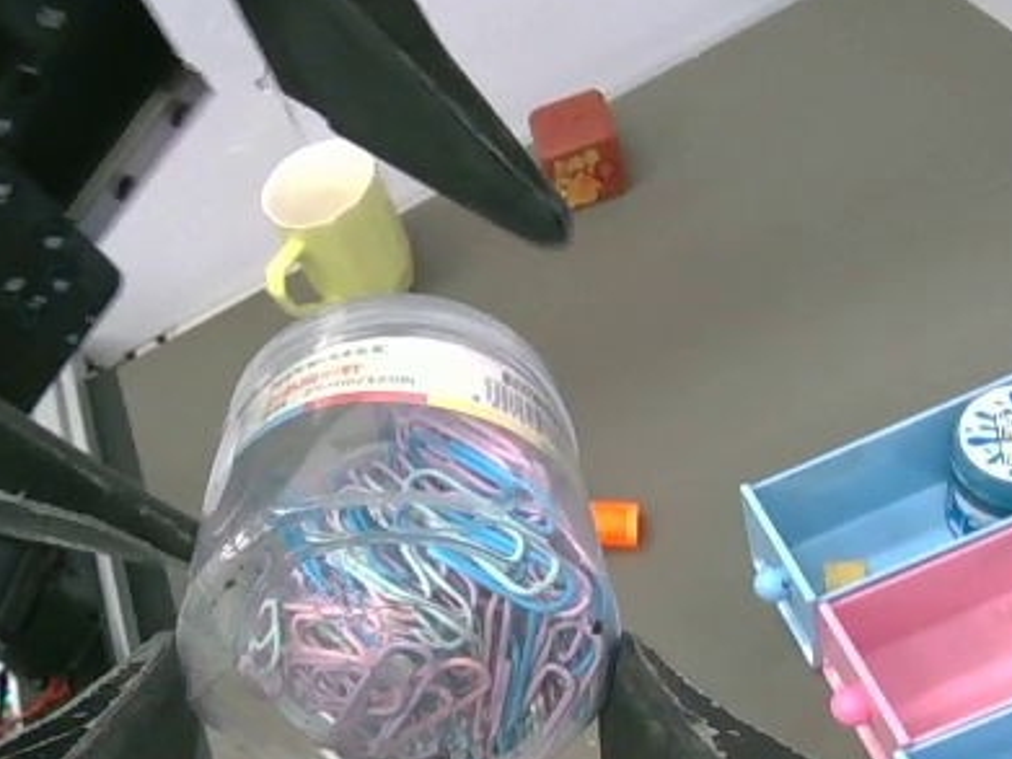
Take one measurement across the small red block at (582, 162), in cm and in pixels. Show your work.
Physical size ≈ 7.7 cm
Edge pixels: (561, 100), (596, 203)
Size in pixels = √((596 − 561)² + (203 − 100)²) = 109 px
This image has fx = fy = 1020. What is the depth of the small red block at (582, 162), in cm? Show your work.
Depth = focal length × physical size ÷ size in pixels = 1020 × 7.7 ÷ 109 = 72.1 cm
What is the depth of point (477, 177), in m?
0.19
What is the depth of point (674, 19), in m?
0.85
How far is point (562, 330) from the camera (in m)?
0.70
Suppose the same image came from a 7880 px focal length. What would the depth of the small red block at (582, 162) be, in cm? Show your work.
Depth = focal length × physical size ÷ size in pixels = 7880 × 7.7 ÷ 109 = 556.7 cm
